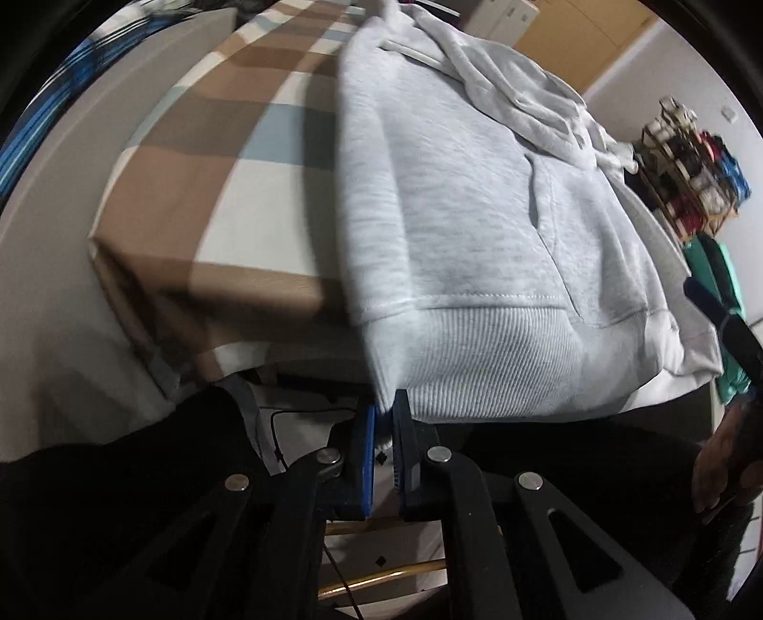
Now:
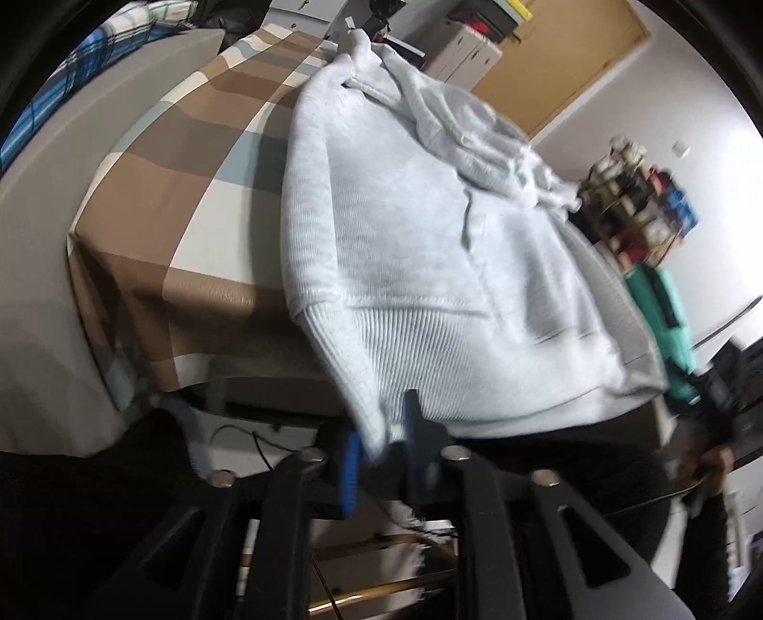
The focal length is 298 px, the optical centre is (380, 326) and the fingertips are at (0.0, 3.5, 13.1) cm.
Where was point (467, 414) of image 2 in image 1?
[543, 410]
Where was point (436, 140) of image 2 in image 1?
[488, 101]
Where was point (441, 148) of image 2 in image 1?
[494, 109]
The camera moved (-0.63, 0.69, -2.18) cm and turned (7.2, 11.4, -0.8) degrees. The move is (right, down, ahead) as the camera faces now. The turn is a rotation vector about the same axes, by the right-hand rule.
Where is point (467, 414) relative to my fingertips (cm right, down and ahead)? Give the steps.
Same point in image 1: (543, 410)
Lens distortion: too large to triangulate
Depth by eye ≈ 13.7 cm
Right of the camera ≈ 4.2 cm
Down from the camera ≈ 4.3 cm
Offset = (right, down, depth) - fingertips = (4.2, 4.3, 13.7) - (0.0, 3.5, 13.1) = (4.2, 0.8, 0.6) cm
Between the fingers? maybe
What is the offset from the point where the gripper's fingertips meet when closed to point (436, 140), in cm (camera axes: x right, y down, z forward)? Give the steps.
Same point in image 1: (488, 101)
Lens distortion: too large to triangulate
Depth by eye ≈ 24.4 cm
Right of the camera ≈ 5.4 cm
Down from the camera ≈ -18.0 cm
Offset = (right, down, depth) - fingertips = (5.4, -18.0, 24.4) - (0.0, 3.5, 13.1) = (5.4, -21.5, 11.3) cm
Between the fingers? no
